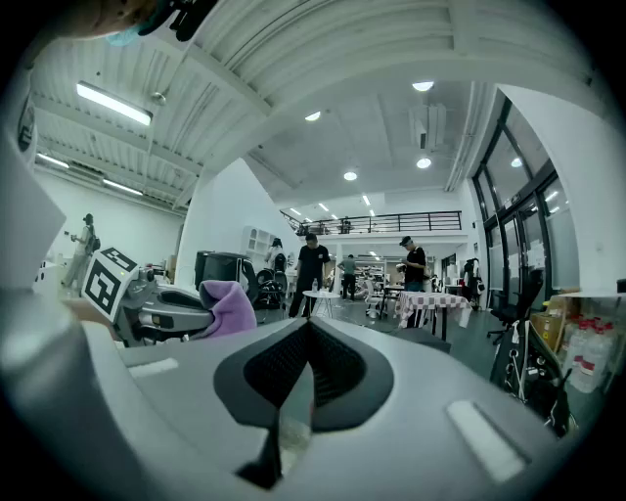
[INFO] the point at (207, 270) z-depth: 192 cm
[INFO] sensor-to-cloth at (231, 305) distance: 19 cm
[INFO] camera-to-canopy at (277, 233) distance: No canopy in this image
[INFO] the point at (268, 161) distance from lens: 613 cm
